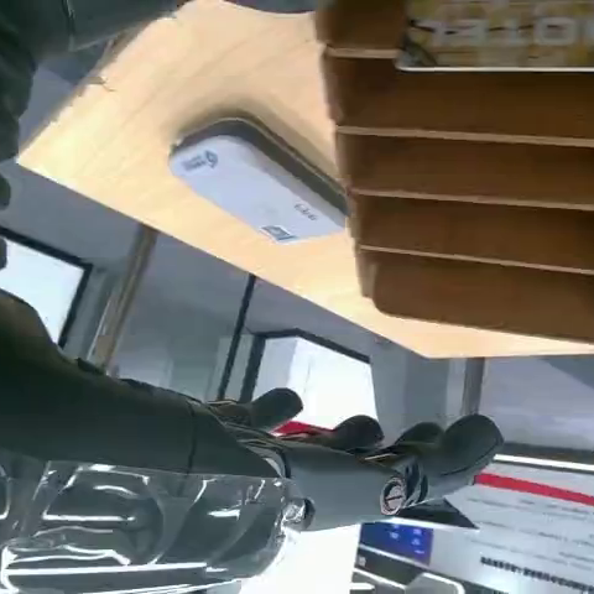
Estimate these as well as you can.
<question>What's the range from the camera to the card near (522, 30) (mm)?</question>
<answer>~145mm.</answer>
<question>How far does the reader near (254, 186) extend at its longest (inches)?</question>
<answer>~5.0in.</answer>
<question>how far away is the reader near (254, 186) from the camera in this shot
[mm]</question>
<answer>~382mm.</answer>
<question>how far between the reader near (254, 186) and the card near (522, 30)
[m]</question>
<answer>~0.267m.</answer>
